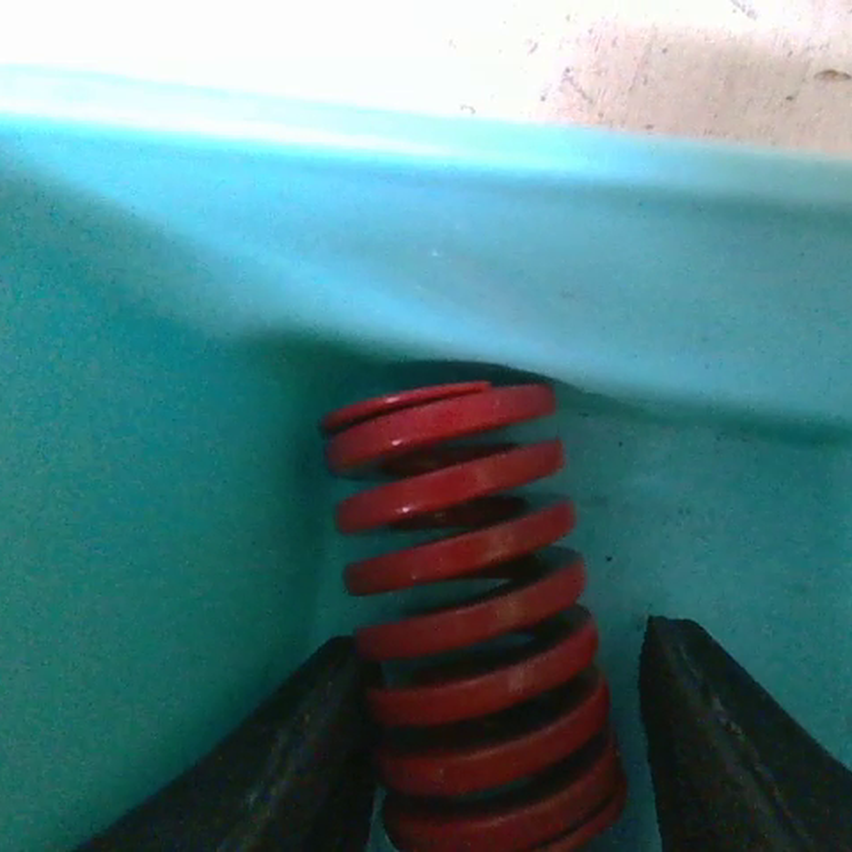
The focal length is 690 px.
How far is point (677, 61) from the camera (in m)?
0.106
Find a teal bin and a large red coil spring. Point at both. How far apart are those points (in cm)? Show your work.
Teal bin: pixel (283, 288), depth ~ 6.0 cm
Large red coil spring: pixel (496, 753), depth ~ 7.3 cm
Difference in the image plane ~ 5.0 cm
Depth difference = 7.3 - 6.0 = 1.3 cm
Distance = sqrt(difference in the image plane**2 + depth difference**2) = sqrt(5.0**2 + 1.3**2) = 5.2 cm
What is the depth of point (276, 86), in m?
0.110
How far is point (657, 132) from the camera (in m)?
0.105
